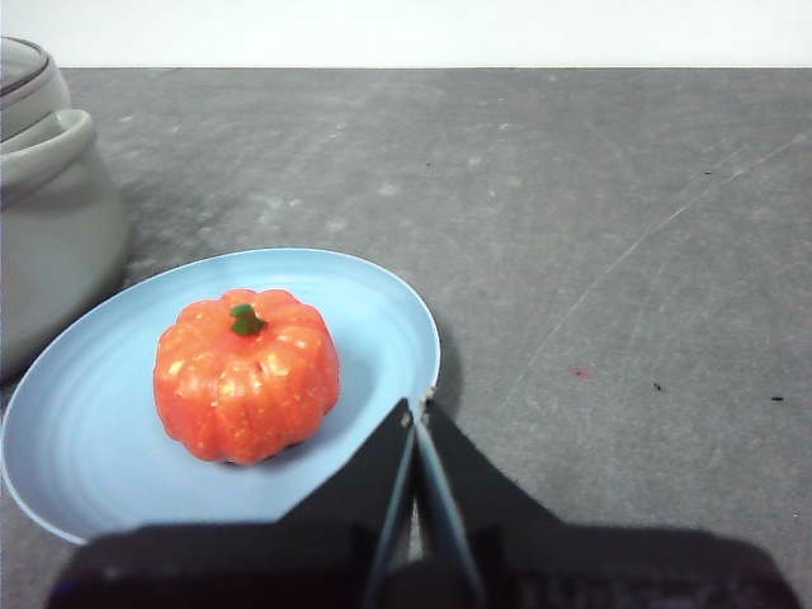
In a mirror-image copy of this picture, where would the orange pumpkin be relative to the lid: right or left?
left
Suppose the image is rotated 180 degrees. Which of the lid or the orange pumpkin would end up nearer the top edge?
the orange pumpkin
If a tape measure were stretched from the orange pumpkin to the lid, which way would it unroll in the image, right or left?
left
